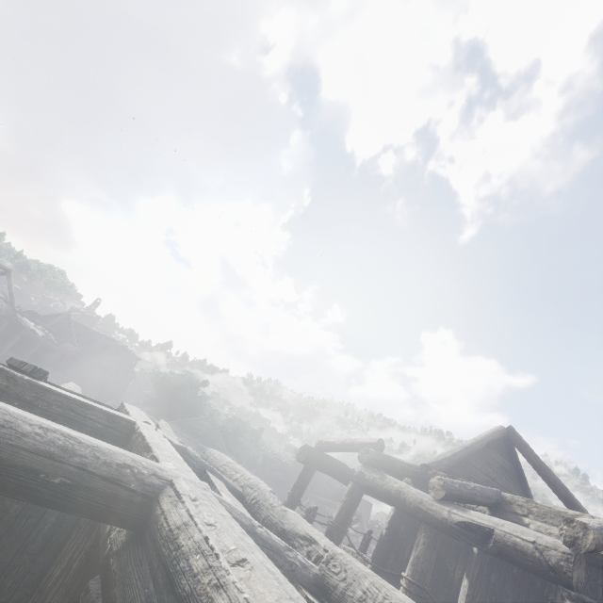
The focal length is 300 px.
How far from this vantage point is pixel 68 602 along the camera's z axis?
12.1 feet

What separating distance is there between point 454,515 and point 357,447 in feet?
11.0

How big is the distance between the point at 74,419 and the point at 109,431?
458 millimetres

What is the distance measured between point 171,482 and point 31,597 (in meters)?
3.24

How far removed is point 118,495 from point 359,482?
7.12 meters

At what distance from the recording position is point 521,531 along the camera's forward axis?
493 cm

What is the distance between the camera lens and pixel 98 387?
41.7 m

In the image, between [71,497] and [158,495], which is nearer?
[71,497]

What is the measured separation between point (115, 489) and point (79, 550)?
2.90m

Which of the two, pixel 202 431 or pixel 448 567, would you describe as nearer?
pixel 448 567

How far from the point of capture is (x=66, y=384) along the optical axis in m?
6.53

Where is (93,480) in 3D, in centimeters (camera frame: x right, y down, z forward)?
(-140, 121, 203)

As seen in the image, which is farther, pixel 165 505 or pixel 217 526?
pixel 165 505

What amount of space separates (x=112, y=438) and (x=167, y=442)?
0.93 meters

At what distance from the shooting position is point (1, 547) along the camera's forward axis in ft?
11.5

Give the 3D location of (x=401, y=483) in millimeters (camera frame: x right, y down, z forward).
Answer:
(2339, 4249, 7027)

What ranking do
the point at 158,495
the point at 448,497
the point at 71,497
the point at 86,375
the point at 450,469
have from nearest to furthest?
the point at 71,497
the point at 158,495
the point at 448,497
the point at 450,469
the point at 86,375

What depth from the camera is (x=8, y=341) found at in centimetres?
2952

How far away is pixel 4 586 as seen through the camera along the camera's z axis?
347 cm

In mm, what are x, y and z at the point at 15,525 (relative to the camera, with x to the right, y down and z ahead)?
(-3412, 2670, 3598)

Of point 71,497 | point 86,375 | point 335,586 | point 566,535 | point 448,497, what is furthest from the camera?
point 86,375

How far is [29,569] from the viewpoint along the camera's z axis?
142 inches

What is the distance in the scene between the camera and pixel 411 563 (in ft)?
19.0
